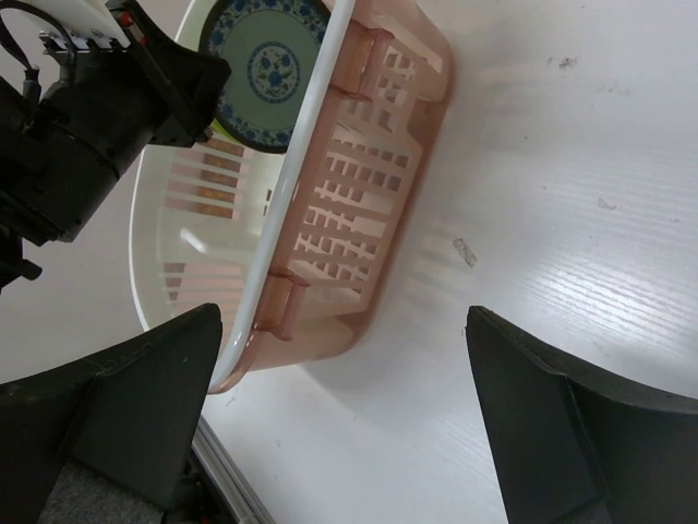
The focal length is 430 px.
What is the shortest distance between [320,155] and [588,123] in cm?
19.9

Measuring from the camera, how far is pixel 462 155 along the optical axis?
1.274ft

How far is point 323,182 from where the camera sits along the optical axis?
12.43 inches

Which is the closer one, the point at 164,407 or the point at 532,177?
the point at 164,407

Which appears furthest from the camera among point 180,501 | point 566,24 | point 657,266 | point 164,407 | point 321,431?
point 180,501

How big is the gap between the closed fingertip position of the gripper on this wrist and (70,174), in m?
0.20

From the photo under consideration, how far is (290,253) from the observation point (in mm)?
312

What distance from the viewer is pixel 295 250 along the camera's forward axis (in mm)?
317

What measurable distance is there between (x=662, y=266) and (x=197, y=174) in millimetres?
509

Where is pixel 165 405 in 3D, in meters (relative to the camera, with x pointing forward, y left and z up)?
(0.107, 0.049, -0.037)

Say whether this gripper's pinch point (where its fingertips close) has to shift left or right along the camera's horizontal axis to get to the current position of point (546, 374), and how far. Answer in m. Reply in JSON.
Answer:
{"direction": "right", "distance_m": 0.043}

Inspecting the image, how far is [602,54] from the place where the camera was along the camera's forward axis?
31.3 centimetres

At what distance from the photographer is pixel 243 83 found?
0.39 m

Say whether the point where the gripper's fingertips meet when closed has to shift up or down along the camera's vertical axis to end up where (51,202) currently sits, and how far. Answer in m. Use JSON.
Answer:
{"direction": "up", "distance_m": 0.051}

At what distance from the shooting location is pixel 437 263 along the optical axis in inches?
15.44

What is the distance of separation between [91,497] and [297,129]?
0.25m

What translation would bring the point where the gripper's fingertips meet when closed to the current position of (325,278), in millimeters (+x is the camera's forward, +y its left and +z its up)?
(209, 22, 2)

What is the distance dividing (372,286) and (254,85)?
21.8 cm

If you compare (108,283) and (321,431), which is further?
(108,283)

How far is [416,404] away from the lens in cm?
38.9

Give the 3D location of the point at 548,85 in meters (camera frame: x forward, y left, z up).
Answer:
(0.339, -0.152, 0.138)

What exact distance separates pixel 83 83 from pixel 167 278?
28.2cm

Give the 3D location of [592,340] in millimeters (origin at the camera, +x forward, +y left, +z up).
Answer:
(293, -161, -56)

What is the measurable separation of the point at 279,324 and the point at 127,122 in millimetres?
167

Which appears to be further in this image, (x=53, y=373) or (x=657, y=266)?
(x=657, y=266)

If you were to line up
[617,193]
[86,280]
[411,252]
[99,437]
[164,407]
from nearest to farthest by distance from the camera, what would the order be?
[99,437] → [164,407] → [617,193] → [411,252] → [86,280]

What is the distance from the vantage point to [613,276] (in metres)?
0.29
